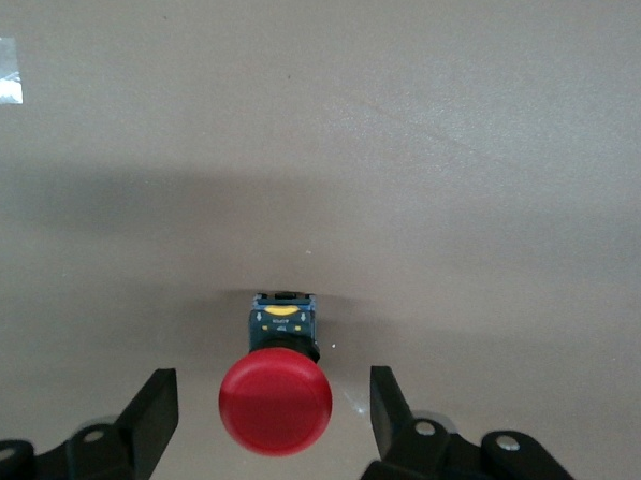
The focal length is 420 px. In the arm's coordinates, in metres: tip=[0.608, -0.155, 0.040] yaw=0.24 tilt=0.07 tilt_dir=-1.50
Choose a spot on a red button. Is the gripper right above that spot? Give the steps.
Red button: pixel (275, 403)
Where the gripper would land: (274, 384)
Error right in the image ≈ 0.002 m
Error up in the image ≈ 0.007 m, after correcting for the viewing angle (in raw pixels, the point is below the landing spot)
Image right, in the arm's axes = (cos(yaw), sin(yaw)) = (cos(0.24), sin(0.24)) = (0.971, 0.238)
Image up, in the arm's axes = (-sin(yaw), cos(yaw)) = (-0.238, 0.971)
Move = error right · image right + error up · image up = 0.002 · (0.971, 0.238) + 0.007 · (-0.238, 0.971) = (0.000, 0.007) m
Target = tip + move = (0.608, -0.155) + (0.000, 0.007) = (0.608, -0.148) m
Length of the move = √(0.000² + 0.007²) = 0.007 m
Lined up (within 0.02 m)? 0.007 < 0.02, so yes
